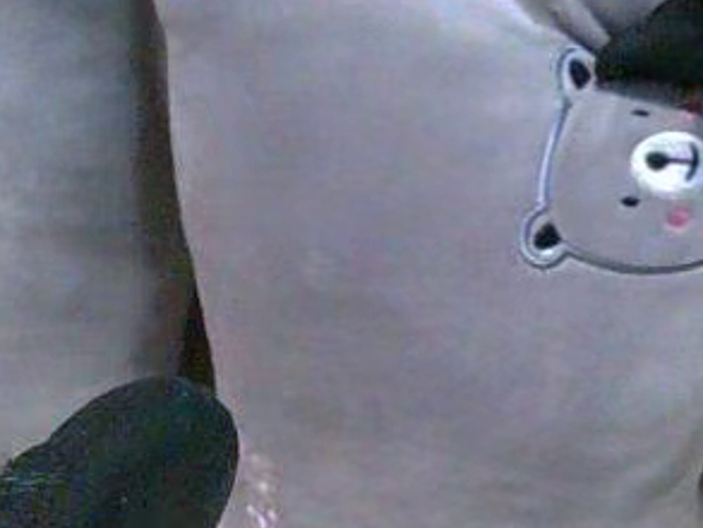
1. Pixel 111,332 and pixel 313,152: which one is nearer to the camera? Answer in a sentence.
Pixel 313,152 is closest.
2. Pixel 584,243 — depth? Tell me briefly.
About 31.2 centimetres from the camera.
3. How far into the scene is pixel 368,270, counting from the camera? Tell me briefly.
Close to 34.1 centimetres.
4. does pixel 632,303 sit closer to the lens than pixel 68,142 does
Yes
5. camera to pixel 305,90 distance pls
Tell me briefly.
Maybe 32.7 centimetres.
6. What's the straight distance from pixel 368,270 over to pixel 305,90? Answer in a sentence.
My estimate is 6.3 centimetres.
7. Find the real distance, not the image one, between pixel 632,303 and pixel 313,152. Tell me briefly.
About 11.8 centimetres, straight-line.
